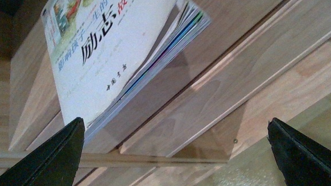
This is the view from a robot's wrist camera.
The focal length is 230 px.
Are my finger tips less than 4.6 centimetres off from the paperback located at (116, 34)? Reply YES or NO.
NO.
